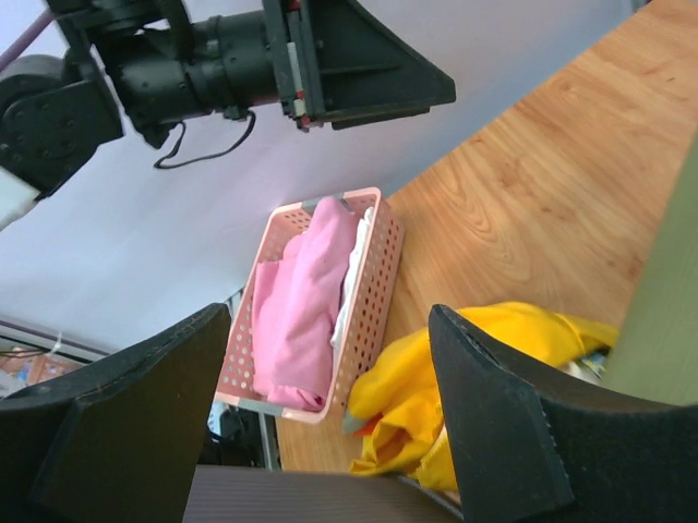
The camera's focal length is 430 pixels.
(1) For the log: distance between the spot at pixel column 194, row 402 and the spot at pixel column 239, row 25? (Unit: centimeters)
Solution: 22.3
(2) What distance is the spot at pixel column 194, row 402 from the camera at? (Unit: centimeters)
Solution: 11.7
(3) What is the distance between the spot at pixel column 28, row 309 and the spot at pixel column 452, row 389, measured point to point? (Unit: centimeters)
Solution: 77.0
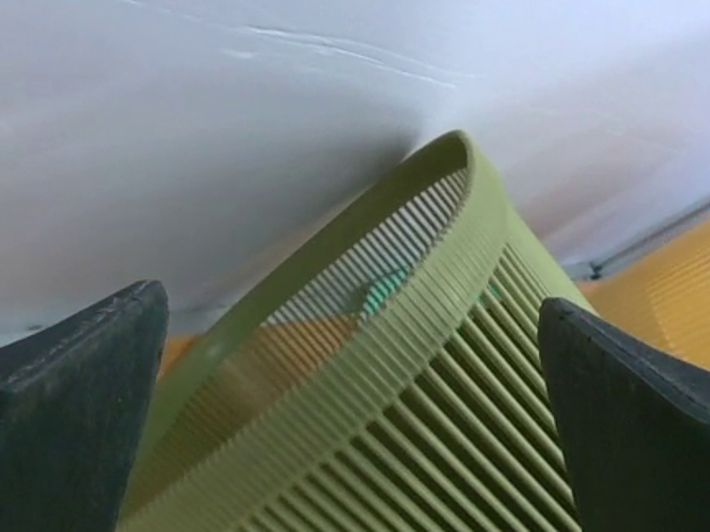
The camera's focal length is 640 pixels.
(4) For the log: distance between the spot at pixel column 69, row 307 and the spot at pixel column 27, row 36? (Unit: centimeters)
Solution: 20.8
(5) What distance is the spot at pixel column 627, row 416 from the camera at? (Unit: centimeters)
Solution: 10.1
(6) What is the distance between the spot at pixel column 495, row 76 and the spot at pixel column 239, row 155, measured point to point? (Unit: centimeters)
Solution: 14.2
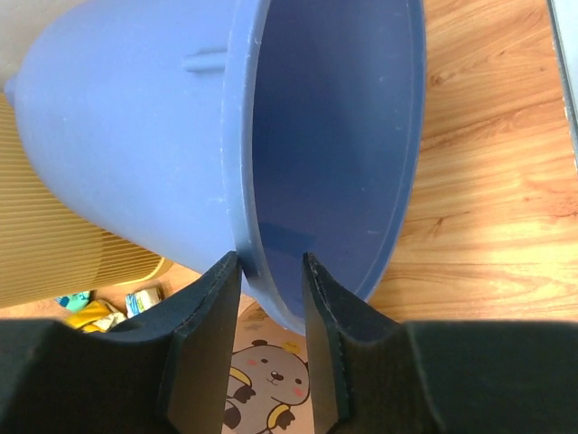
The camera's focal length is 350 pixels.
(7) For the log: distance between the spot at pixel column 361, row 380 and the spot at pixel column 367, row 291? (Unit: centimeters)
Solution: 18.9
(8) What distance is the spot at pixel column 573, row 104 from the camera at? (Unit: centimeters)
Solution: 27.4
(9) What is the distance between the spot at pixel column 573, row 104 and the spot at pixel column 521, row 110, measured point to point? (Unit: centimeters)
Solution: 3.8
